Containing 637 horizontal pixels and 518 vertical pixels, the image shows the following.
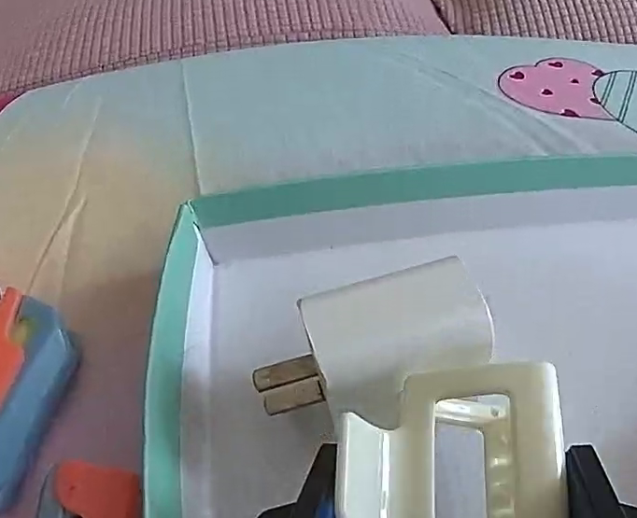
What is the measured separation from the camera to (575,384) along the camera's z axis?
154mm

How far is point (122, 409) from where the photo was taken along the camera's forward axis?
17.0cm

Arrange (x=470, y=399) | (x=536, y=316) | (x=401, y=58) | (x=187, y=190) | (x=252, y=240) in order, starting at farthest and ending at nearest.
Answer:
(x=401, y=58), (x=187, y=190), (x=252, y=240), (x=536, y=316), (x=470, y=399)

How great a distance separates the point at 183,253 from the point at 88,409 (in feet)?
0.19

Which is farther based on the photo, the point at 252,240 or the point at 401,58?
the point at 401,58

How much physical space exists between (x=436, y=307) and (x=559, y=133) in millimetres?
140

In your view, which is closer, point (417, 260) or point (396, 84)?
point (417, 260)

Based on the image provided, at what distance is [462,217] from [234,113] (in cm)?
12.3

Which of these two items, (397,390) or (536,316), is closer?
(397,390)

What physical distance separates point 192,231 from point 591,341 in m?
0.13

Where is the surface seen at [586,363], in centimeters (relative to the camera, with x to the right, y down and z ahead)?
(8.0, 3.1, 15.7)

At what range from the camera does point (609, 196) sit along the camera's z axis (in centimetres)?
18.5

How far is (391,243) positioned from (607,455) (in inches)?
3.86

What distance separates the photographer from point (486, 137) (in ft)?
0.75

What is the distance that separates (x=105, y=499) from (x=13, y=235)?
0.14 m

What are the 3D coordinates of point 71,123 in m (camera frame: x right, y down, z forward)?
(-0.130, -0.070, 0.272)

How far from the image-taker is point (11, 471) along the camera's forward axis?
0.15 meters

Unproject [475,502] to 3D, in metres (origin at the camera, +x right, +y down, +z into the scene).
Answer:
(0.039, 0.063, 0.135)

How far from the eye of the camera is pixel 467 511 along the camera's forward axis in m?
0.13

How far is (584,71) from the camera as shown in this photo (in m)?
0.26

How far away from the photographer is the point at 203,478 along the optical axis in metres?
0.15

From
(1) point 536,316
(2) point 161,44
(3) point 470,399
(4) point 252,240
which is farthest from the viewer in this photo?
(2) point 161,44

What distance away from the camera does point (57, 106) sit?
28.7 cm
